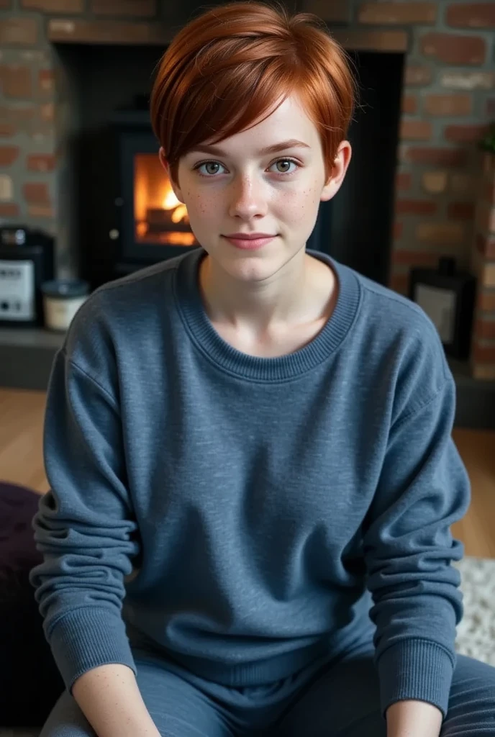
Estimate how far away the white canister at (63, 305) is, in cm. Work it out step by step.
Edges: (65, 279), (65, 332)
Actual span ≈ 16.8 cm
Span in the image = 332 - 279 = 53 px
Focal length ≈ 930 px
Depth = focal length * actual span / span in the image = 930 * 16.8 / 53 = 294.8 cm
